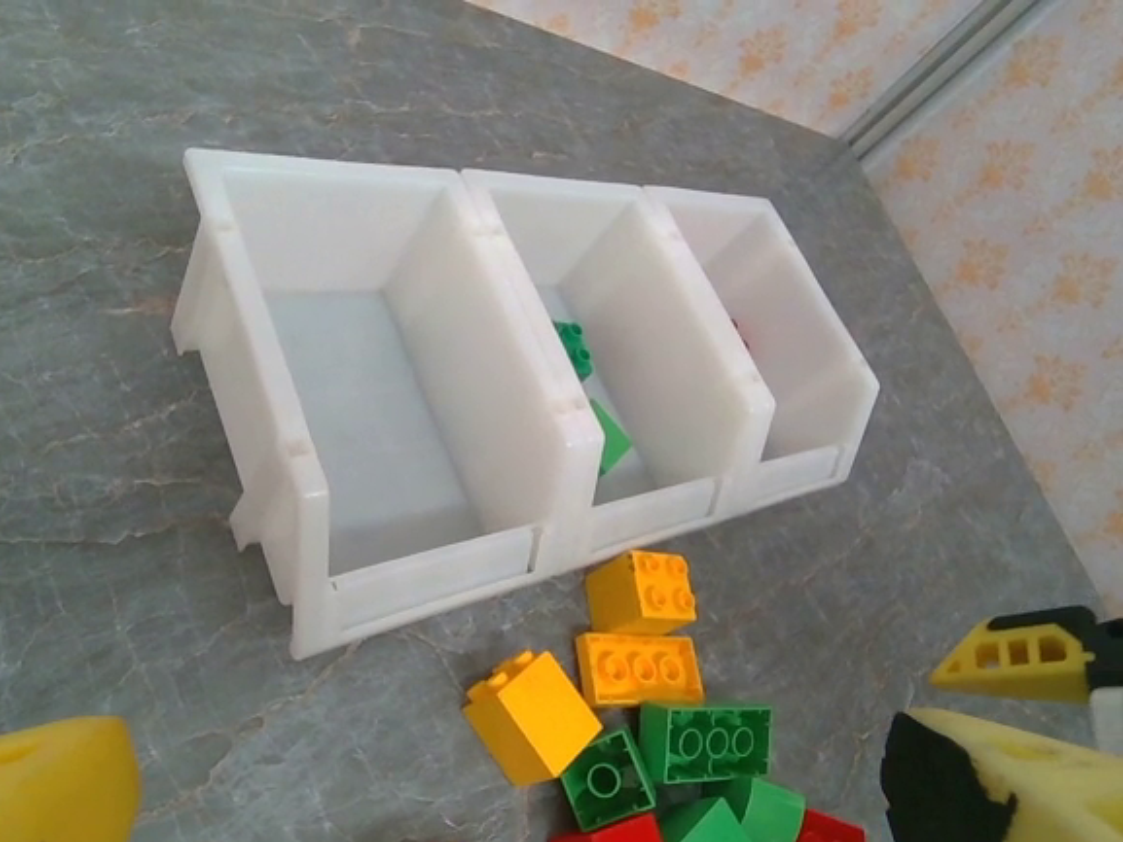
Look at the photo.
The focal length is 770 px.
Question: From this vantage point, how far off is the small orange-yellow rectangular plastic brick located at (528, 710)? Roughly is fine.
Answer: 29 cm.

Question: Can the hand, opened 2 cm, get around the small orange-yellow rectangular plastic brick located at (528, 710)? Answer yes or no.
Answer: No.

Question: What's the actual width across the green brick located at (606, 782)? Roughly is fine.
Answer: 3 cm.

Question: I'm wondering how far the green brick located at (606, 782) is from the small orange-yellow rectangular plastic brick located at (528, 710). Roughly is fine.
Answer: 5 cm.

